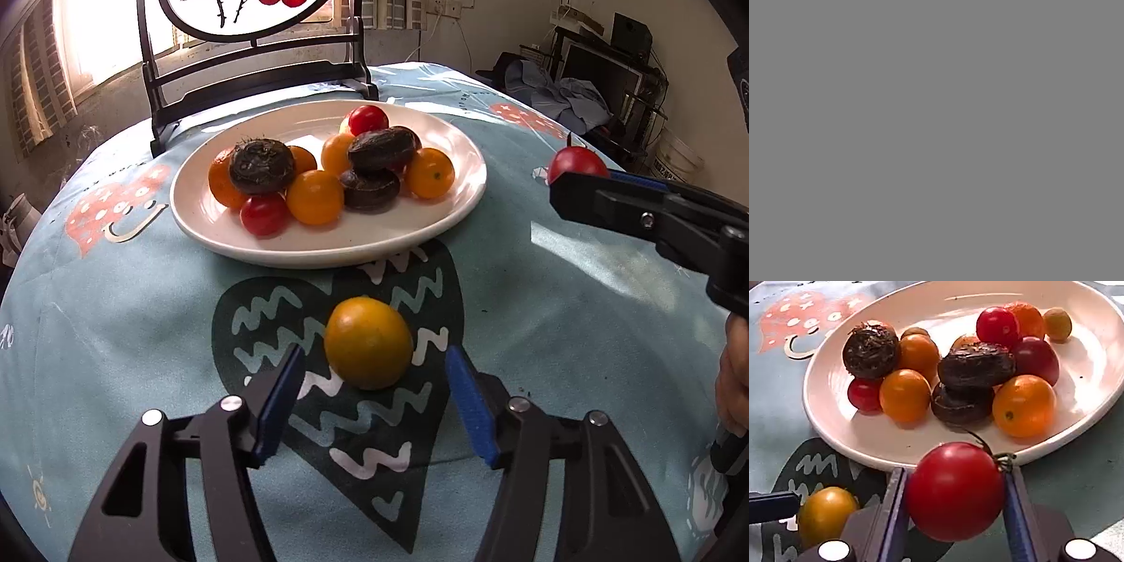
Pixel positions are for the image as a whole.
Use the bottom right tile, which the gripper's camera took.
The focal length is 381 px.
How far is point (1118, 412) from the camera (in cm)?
23.6
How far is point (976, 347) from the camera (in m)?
0.227
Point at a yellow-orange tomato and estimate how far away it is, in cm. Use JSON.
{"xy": [828, 514], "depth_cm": 18.6}
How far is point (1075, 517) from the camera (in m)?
0.185
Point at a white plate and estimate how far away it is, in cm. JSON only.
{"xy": [1110, 325], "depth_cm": 28.2}
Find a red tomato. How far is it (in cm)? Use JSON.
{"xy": [955, 490], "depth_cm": 10.7}
